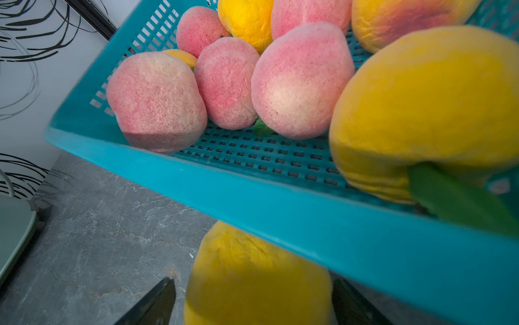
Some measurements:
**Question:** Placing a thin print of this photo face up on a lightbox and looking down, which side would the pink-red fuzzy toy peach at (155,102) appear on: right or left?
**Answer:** left

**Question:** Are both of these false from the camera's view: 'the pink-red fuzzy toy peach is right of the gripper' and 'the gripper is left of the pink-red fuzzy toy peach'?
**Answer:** yes

